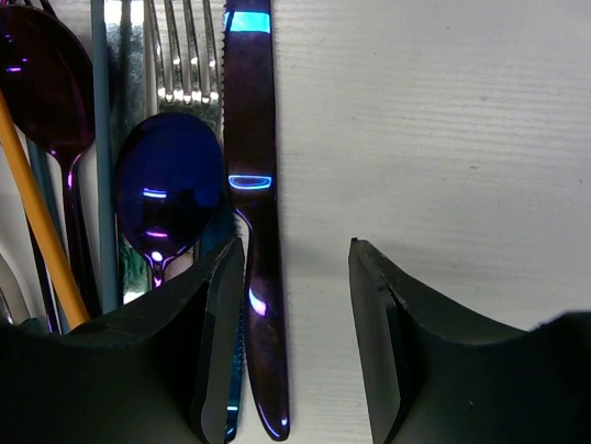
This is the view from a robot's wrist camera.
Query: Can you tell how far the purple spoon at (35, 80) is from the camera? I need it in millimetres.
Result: 145
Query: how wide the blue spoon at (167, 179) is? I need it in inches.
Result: 1.6
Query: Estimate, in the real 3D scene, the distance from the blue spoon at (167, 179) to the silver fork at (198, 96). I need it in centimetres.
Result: 3.4
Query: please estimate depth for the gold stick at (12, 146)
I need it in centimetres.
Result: 14.7
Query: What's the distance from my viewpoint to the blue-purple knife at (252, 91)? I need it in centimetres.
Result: 16.0
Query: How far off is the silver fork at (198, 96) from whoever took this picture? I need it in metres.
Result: 0.162
